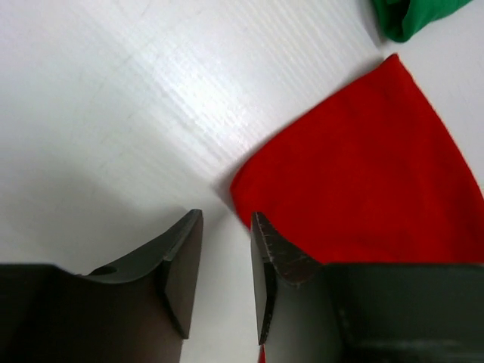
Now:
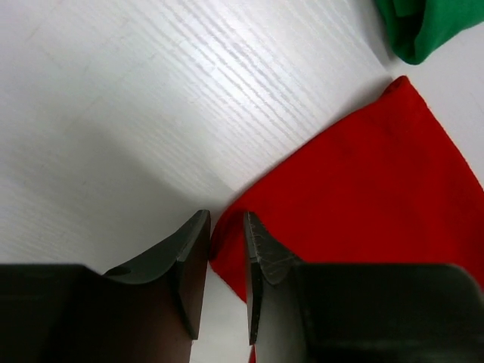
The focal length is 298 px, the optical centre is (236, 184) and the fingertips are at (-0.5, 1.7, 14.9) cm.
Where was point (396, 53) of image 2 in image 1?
[387, 35]
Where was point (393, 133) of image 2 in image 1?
[388, 100]
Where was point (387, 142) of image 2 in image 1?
[384, 108]
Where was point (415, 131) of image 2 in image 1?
[406, 98]
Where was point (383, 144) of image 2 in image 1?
[380, 109]
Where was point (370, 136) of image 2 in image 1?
[369, 102]
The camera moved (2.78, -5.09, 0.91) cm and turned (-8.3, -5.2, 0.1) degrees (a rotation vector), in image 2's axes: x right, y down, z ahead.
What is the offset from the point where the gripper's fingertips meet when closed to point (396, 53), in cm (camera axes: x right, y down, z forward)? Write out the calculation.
Same point in image 1: (387, 35)
Lens distortion: small
Corrected for the turn = (387, 35) rotated by (8.3, 5.2, -0.1) degrees = (439, -35)
Parallax in y = -35 − 53 = -88 px
Pixels from centre = -35 − 184 = -219 px
Depth = (focal length × move down − pixels from centre × move ahead) / parallax = (298 × (-5.09) − (-219) × 0.91) / (-88) = (-1516.82 − (-199.29)) / (-88) = -1317.53 / (-88) = 15.0 cm
Right of the camera ≈ 8.2 cm
Down from the camera ≈ -6.7 cm
From the fingertips = (right, down, depth) − fingertips = (8.2, -6.7, 15.0) − (-0.5, 1.7, 14.9) = (8.7, -8.4, 0.1) cm
Between the fingers? no
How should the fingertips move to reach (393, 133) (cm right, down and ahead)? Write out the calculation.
Same point in image 1: (388, 100)
Lens distortion: small
Corrected for the turn = (388, 100) rotated by (8.3, 5.2, -0.1) degrees = (434, 44)
Parallax in y = 44 − 133 = -89 px
Pixels from centre = 44 − 184 = -140 px
Depth = (focal length × move down − pixels from centre × move ahead) / parallax = (298 × (-5.09) − (-140) × 0.91) / (-89) = (-1516.82 − (-127.4)) / (-89) = -1389.42 / (-89) = 15.6 cm
Right of the camera = (x − centre x) × depth / focal length = (393 − 236) × 15.6 / 298 = 8.2 cm
Down from the camera = (y − centre y) × depth / focal length = (133 − 184) × 15.6 / 298 = -2.7 cm
From the fingertips = (right, down, depth) − fingertips = (8.2, -2.7, 15.6) − (-0.5, 1.7, 14.9) = (8.7, -4.4, 0.7) cm
Between the fingers? no
